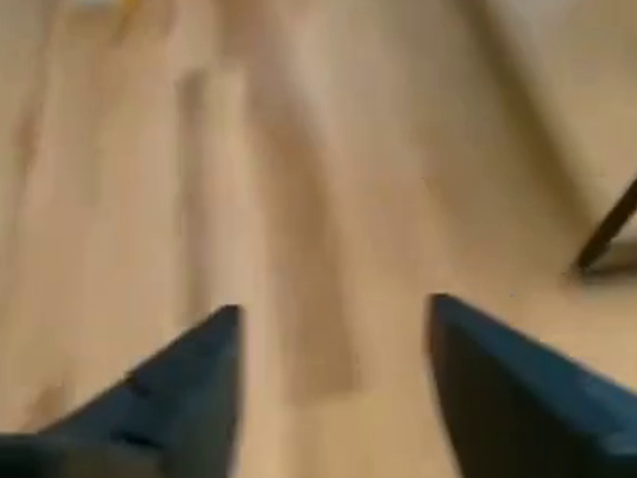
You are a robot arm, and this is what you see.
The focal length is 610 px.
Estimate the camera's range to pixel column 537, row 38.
approximately 36.1 centimeters
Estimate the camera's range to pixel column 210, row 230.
approximately 33.8 centimeters
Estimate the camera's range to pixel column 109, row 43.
approximately 41.7 centimeters
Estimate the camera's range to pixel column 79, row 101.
approximately 38.7 centimeters
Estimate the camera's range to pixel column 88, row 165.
approximately 35.9 centimeters
